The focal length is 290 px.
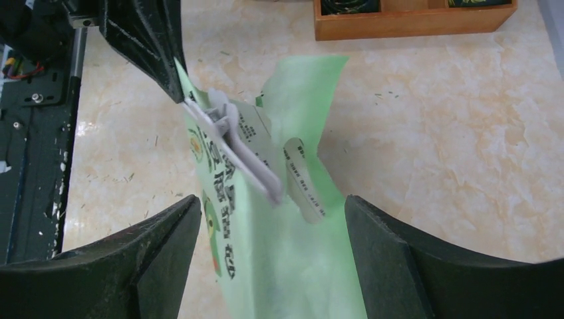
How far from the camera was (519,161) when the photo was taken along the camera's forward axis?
37.2cm

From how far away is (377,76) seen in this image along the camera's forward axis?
414 mm

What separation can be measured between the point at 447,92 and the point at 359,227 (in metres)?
0.363

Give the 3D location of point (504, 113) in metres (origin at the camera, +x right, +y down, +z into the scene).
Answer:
(0.303, -0.066, 0.388)

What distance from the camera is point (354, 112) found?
15.88 inches

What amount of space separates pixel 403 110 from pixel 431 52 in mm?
102

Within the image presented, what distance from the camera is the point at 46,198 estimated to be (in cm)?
40.5

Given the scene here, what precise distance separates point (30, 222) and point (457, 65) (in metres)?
0.643

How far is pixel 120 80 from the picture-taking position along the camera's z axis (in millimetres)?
443

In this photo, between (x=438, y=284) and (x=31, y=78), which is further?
(x=31, y=78)

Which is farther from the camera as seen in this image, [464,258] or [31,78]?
[31,78]

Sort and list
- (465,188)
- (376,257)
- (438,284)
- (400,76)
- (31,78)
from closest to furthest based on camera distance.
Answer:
(438,284) < (376,257) < (465,188) < (400,76) < (31,78)

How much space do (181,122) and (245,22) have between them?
0.187 meters

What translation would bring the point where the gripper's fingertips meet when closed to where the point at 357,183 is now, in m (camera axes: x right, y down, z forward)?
(0.104, 0.009, 0.232)

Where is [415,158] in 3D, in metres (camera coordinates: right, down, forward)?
(0.178, -0.004, 0.383)

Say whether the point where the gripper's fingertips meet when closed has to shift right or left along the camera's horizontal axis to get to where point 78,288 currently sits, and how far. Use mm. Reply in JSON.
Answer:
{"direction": "left", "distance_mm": 37}

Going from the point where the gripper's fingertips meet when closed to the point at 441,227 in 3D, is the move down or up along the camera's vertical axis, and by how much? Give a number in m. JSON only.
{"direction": "down", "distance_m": 0.063}

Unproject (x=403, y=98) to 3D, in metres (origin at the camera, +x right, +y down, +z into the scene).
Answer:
(0.171, -0.089, 0.403)

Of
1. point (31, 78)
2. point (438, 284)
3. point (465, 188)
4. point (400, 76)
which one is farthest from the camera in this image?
point (31, 78)

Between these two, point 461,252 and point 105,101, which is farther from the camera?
point 105,101

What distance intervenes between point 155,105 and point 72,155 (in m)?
0.144

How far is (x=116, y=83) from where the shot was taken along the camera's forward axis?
0.443m

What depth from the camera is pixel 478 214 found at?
0.361 m

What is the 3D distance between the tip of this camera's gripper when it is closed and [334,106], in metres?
0.288

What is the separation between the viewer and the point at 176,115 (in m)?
0.423

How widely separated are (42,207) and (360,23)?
0.515m

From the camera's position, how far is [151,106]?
429mm
